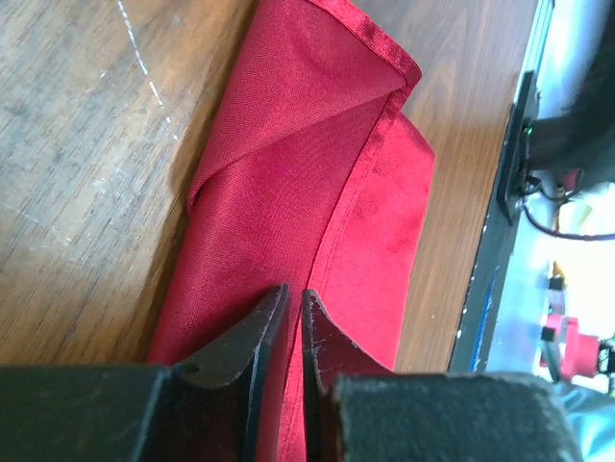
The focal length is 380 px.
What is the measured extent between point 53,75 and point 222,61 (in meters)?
0.052

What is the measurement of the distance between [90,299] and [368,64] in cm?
13.7

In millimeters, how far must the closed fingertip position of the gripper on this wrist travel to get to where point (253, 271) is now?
21

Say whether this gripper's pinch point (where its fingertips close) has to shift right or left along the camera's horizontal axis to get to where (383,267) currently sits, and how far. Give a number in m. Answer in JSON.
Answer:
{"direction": "right", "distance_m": 0.046}

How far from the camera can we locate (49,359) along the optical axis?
0.304 ft

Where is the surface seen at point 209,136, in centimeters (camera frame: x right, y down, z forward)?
(-3.3, -3.1, 12.0)

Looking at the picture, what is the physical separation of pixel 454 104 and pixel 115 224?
27.2 cm

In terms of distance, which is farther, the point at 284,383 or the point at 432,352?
the point at 432,352

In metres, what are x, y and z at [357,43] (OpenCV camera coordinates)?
(0.019, -0.080, 0.157)

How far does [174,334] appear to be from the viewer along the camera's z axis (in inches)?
4.40

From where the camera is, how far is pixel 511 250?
1.580 feet

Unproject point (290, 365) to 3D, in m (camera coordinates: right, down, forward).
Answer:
(-0.010, 0.055, 0.157)

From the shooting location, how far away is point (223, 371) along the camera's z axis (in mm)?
71

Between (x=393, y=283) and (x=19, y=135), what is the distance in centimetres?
17.5

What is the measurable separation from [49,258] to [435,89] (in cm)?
25.5

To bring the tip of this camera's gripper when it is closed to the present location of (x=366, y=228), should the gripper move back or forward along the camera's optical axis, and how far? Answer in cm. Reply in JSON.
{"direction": "forward", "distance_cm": 4.0}

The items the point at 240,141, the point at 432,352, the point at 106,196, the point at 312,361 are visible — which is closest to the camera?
the point at 312,361

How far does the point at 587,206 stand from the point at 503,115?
17.95 inches

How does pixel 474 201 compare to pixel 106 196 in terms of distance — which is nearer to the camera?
pixel 106 196

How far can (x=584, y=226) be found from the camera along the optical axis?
730mm

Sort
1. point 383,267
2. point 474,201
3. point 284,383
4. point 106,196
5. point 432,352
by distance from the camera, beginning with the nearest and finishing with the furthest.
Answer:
point 106,196
point 284,383
point 383,267
point 432,352
point 474,201

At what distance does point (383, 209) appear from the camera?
0.646ft

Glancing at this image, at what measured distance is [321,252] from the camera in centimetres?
16.6

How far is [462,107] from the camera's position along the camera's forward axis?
1.021 ft

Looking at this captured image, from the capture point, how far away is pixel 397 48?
166 millimetres

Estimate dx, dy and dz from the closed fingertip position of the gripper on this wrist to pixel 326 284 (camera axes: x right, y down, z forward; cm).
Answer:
(1.4, -0.2, 2.3)

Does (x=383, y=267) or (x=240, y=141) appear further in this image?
(x=383, y=267)
